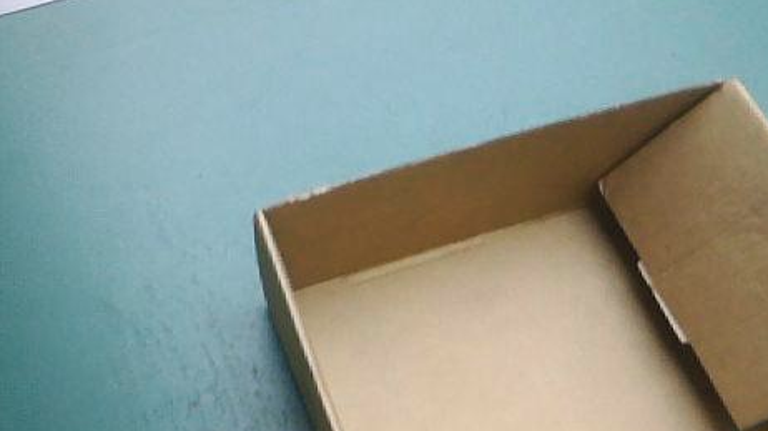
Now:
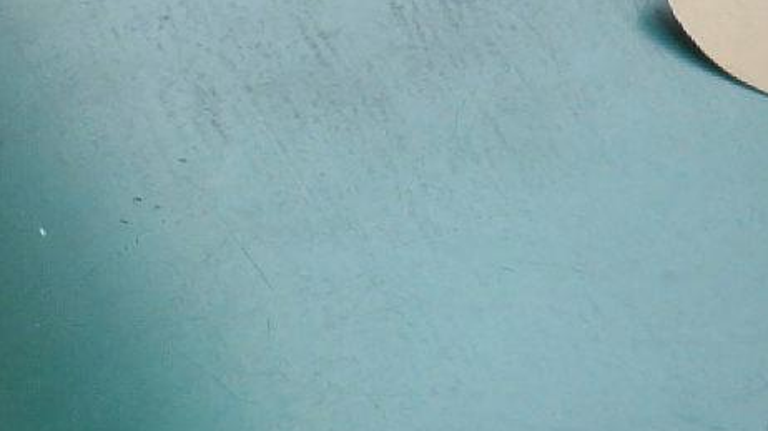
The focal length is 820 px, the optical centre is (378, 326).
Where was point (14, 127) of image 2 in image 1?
out of view
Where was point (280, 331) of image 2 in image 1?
out of view
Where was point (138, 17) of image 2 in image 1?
[169, 401]
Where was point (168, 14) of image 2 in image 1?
[197, 399]
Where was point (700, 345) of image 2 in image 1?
out of view
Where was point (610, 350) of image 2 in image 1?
out of view
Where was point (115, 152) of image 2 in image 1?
out of view
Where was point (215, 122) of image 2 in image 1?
out of view
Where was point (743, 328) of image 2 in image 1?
out of view
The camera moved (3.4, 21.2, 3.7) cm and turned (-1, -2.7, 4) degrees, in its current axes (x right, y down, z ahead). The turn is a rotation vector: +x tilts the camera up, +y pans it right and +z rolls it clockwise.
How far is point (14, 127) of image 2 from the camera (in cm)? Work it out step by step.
Match in image 1: out of view, so can't triangulate
Depth ~ 42.3 cm
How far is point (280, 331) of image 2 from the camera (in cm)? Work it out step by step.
Match in image 1: out of view, so can't triangulate
Depth ~ 37.5 cm
